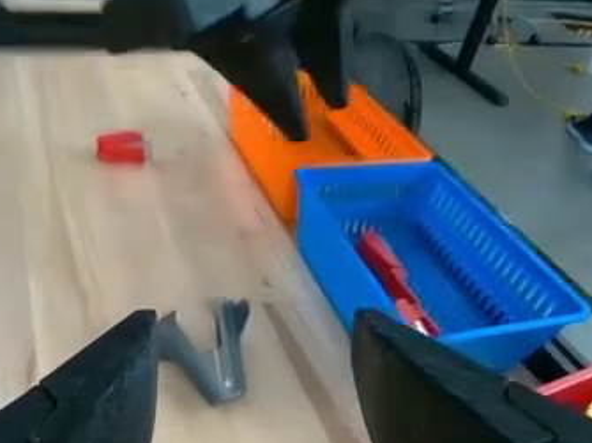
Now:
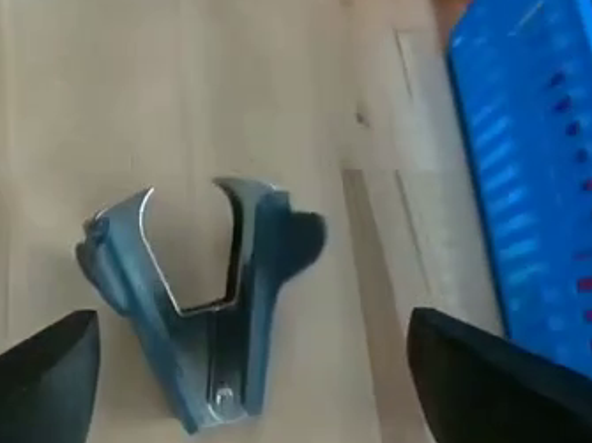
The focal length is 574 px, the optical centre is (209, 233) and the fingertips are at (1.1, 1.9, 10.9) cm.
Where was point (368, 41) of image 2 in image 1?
[259, 251]
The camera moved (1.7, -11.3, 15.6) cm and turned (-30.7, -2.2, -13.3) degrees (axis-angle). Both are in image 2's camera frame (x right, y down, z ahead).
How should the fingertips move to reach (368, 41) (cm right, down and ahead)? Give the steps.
Match in image 1: (259, 251)
Lens distortion: small
With the camera's turn undone = (259, 251) rotated by (30.7, 2.2, 13.3) degrees = (323, -65)
Shift in y = -65 - 41 = -106 px
Pixels from centre = -65 - 233 = -298 px
Depth = (focal length * move down - pixels from centre * move ahead) / shift = (574 * (-11.3) - (-298) * 15.6) / (-106) = (-6486.2 - (-4648.8)) / (-106) = -1837.4 / (-106) = 17.3 cm
Right of the camera = (x - centre x) * depth / focal length = (368 - 209) * 17.3 / 574 = 4.8 cm
Down from the camera = (y - centre y) * depth / focal length = (41 - 233) * 17.3 / 574 = -5.8 cm
Offset = (right, down, depth) - fingertips = (4.8, -5.8, 17.3) - (1.1, 1.9, 10.9) = (3.7, -7.7, 6.4) cm
Between the fingers? no
